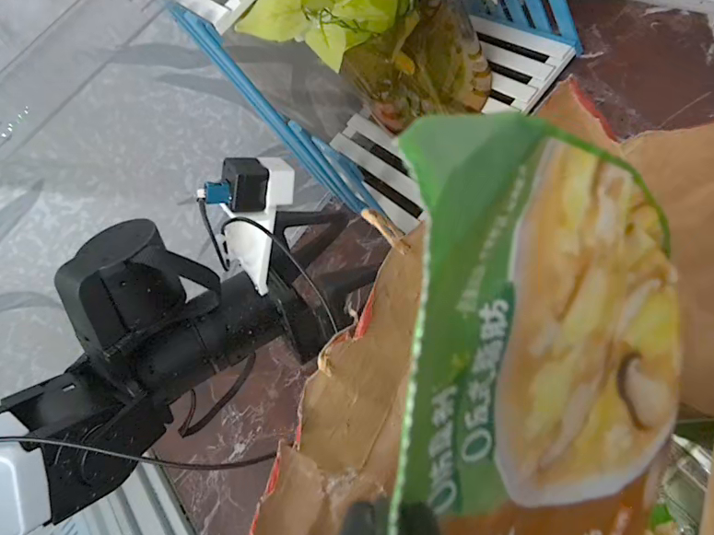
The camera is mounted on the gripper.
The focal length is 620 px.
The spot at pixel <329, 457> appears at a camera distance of 0.343m.
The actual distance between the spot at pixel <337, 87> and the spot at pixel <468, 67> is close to 0.193m.
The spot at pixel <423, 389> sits 0.093m from the camera.
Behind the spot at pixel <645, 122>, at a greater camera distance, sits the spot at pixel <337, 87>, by 0.202m.
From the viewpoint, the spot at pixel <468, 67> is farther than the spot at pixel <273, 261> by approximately 0.191m.
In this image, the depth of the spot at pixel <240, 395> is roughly 0.706m.
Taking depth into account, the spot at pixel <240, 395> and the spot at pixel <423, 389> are 0.637m apart.
